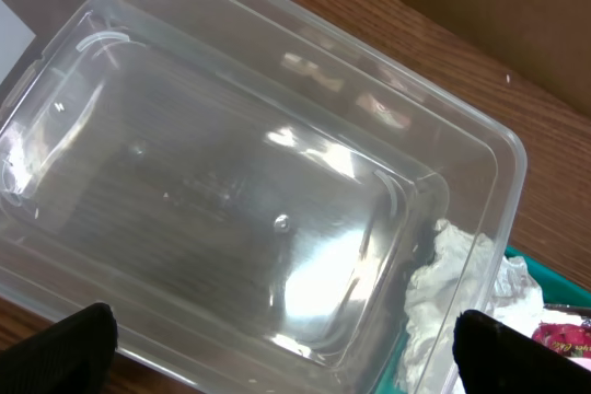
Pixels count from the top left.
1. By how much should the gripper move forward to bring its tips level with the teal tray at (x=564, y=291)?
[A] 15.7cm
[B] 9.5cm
[A]
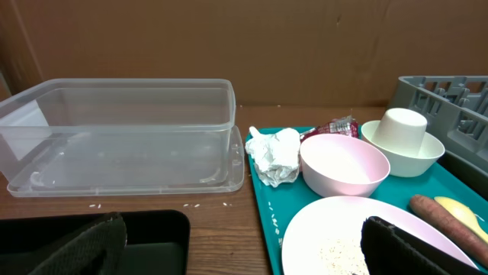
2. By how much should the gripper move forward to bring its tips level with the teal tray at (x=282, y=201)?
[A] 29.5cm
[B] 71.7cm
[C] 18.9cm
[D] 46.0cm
[C]
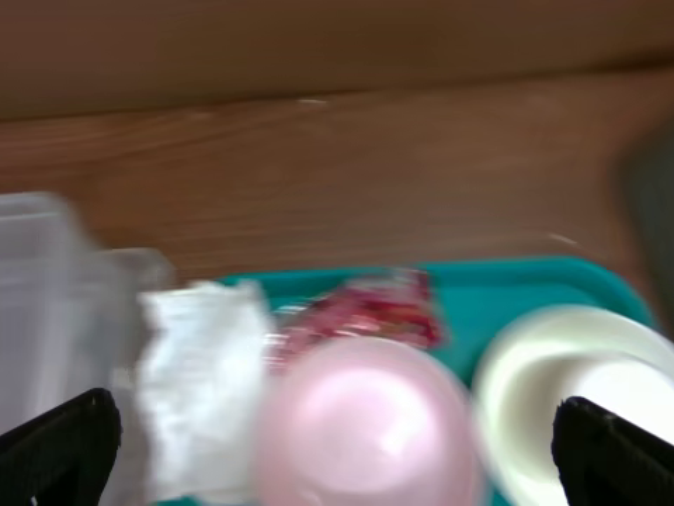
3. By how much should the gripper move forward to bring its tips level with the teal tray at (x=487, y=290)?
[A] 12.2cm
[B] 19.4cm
[B]
